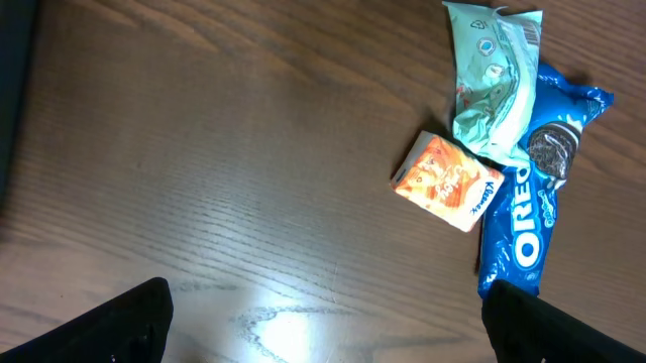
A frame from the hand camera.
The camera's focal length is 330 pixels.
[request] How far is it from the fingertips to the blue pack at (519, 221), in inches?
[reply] roughly 9.0 inches
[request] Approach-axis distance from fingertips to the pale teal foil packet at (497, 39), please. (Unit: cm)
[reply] 17.9 centimetres more.
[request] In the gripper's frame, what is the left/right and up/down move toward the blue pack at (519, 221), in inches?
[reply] The sideways and vertical offset from the gripper's axis to the blue pack at (519, 221) is 6.1 inches to the right and 2.8 inches down.
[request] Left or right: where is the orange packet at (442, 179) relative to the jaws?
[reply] Right, judging by the image.
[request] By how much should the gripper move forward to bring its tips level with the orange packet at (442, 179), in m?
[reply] I'd say 0.153 metres.
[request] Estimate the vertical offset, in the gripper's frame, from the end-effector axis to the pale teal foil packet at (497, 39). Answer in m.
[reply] Move 0.062 metres up.
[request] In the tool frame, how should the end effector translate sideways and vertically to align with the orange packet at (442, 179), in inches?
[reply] The gripper should go 3.5 inches to the right and 1.4 inches down.
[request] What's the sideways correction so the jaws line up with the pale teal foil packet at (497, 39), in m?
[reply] It's 0.121 metres to the right.
